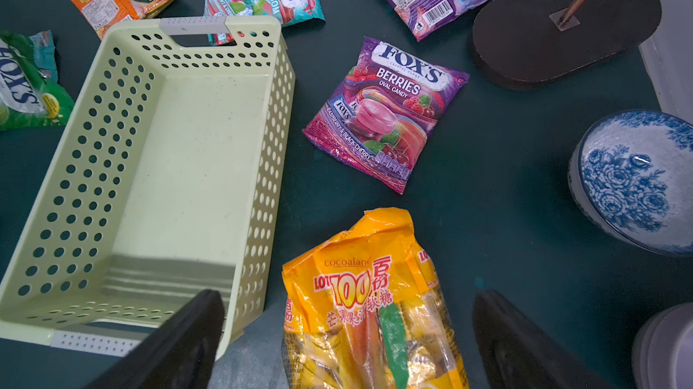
To line up with the pale green basket at (150, 225), the gripper must shift left.
Comparing distances from the fingertips to the blue-patterned bowl at (640, 158) and to the yellow-orange candy bag at (369, 335), the shorter one belongs to the yellow-orange candy bag.
In camera coordinates, the pale green basket at (150, 225) has a depth of 309 mm.
